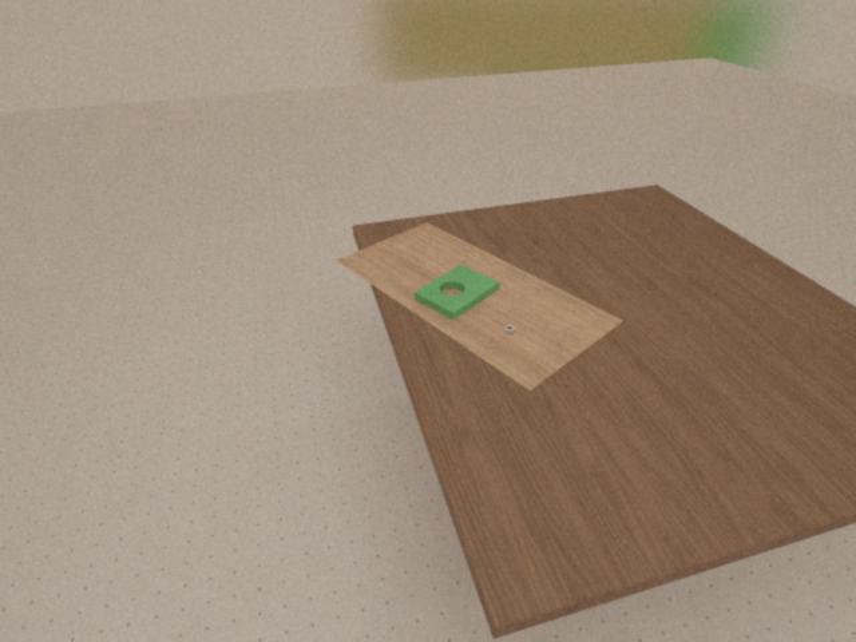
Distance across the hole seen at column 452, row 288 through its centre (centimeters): 5
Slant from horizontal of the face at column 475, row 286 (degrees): 1
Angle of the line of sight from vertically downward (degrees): 53
